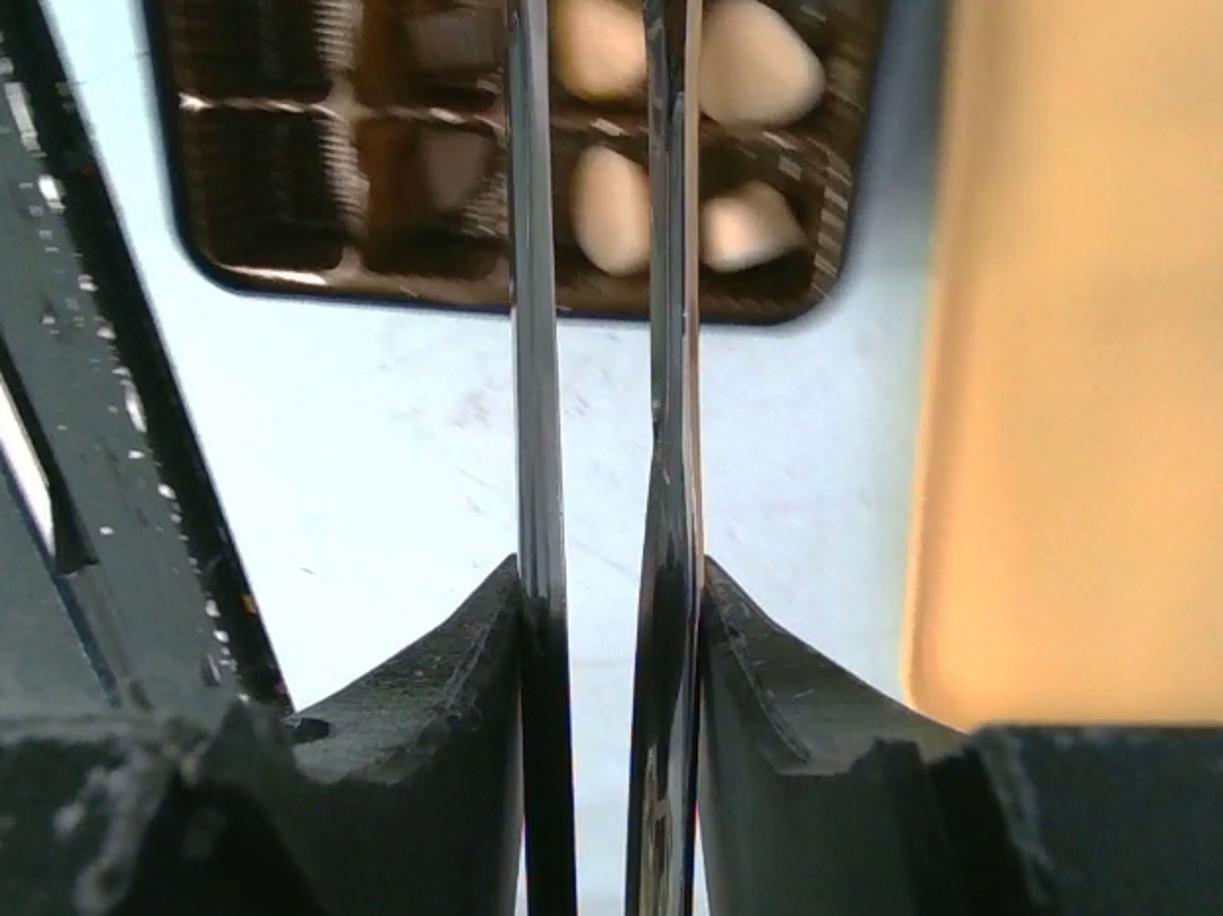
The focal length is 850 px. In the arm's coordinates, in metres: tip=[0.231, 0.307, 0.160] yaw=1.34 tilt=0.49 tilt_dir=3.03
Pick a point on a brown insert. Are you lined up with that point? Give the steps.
Brown insert: pixel (323, 152)
Going straight down, the gripper lands at: (640, 345)
Error right in the image ≈ -0.095 m
Error up in the image ≈ 0.065 m
Image right, in the arm's axes = (cos(yaw), sin(yaw)) = (cos(1.34), sin(1.34)) = (0.229, 0.973)
Image up, in the arm's axes = (-sin(yaw), cos(yaw)) = (-0.973, 0.229)
Move = error right × image right + error up × image up = -0.095 × (0.229, 0.973) + 0.065 × (-0.973, 0.229) = (-0.085, -0.078) m
Goal = tip + move = (0.231, 0.307) + (-0.085, -0.078) = (0.146, 0.229) m
Distance to move = √((-0.085)² + (-0.078)²) = 0.115 m
Lined up (within 0.02 m)? 0.115 ≥ 0.02, so no
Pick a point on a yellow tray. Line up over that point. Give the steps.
Yellow tray: pixel (1163, 574)
Going straight down, the gripper lands at: (640, 345)
Error right in the image ≈ 0.195 m
Error up in the image ≈ -0.088 m
Image right, in the arm's axes = (cos(yaw), sin(yaw)) = (cos(1.34), sin(1.34)) = (0.229, 0.973)
Image up, in the arm's axes = (-sin(yaw), cos(yaw)) = (-0.973, 0.229)
Move = error right × image right + error up × image up = 0.195 × (0.229, 0.973) + (-0.088) × (-0.973, 0.229) = (0.130, 0.170) m
Goal = tip + move = (0.231, 0.307) + (0.130, 0.170) = (0.361, 0.477) m
Distance to move = √(0.130² + 0.170²) = 0.214 m
Lined up before moving (within 0.02 m)? 0.214 ≥ 0.02, so no
